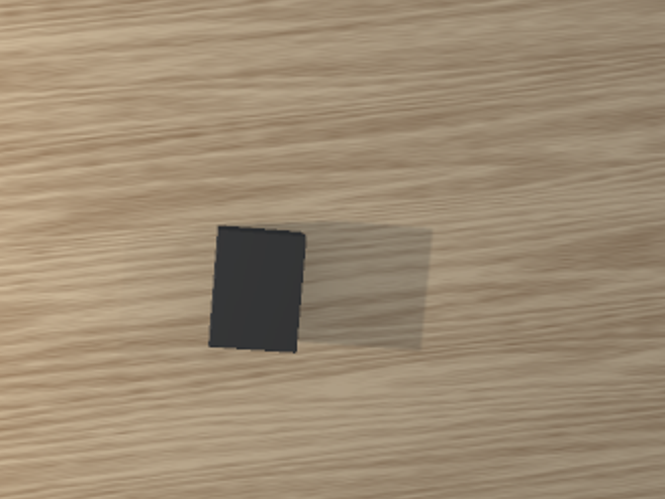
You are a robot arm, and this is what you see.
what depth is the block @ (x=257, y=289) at roughly 417 millimetres
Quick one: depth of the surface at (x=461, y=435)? roughly 472 millimetres
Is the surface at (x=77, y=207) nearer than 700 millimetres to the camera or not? yes
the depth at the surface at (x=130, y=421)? roughly 444 millimetres
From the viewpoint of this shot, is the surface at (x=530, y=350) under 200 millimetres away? no
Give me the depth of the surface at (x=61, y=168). roughly 425 millimetres
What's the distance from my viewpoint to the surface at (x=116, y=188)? roughly 430 millimetres
